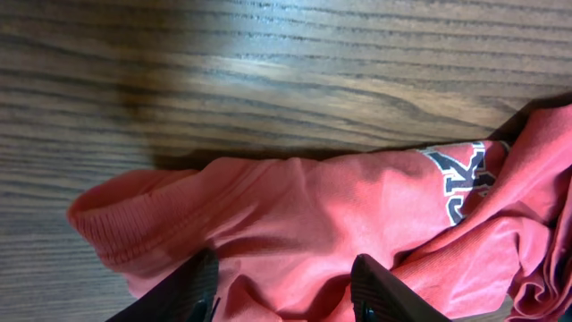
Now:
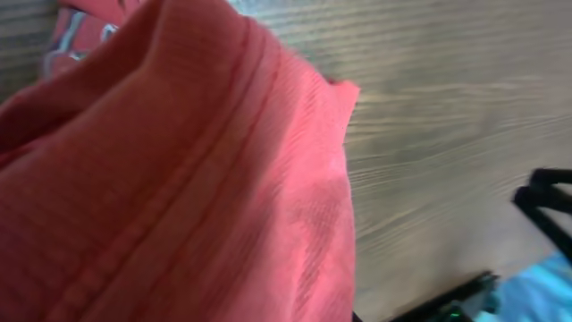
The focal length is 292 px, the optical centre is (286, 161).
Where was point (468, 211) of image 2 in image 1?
out of view
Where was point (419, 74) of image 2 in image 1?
out of view
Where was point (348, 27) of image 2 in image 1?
out of view
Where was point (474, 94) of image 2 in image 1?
out of view
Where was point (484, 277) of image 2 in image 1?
out of view
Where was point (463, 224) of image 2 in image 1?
out of view
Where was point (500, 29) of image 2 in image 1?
out of view
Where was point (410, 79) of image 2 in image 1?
out of view
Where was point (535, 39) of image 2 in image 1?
out of view
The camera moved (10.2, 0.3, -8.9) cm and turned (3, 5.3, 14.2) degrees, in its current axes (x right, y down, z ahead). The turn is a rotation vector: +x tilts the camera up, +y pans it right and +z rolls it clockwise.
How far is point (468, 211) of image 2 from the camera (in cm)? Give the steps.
Same point in image 1: out of view, so can't triangulate
Depth ≈ 46.1 cm
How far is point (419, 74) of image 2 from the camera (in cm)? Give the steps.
Same point in image 1: out of view, so can't triangulate
Depth ≈ 31.8 cm
